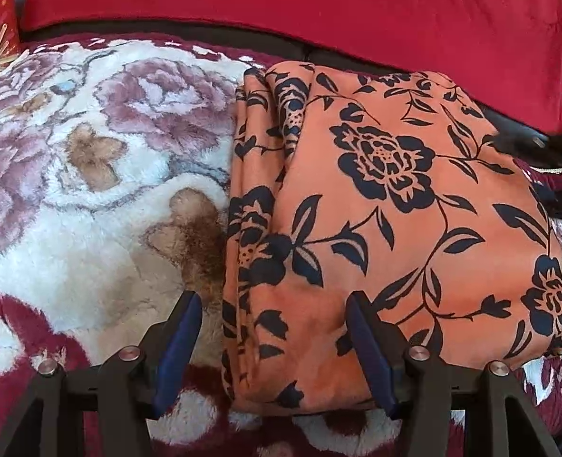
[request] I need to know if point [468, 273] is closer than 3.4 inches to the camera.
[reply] no
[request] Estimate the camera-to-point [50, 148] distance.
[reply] roughly 6.5 inches
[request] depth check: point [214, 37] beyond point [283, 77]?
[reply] yes
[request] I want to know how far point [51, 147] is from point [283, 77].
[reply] roughly 7.4 inches
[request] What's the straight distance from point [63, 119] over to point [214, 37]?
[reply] roughly 11.1 inches
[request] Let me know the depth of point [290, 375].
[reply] roughly 4.3 inches
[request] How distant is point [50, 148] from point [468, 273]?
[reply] roughly 11.6 inches
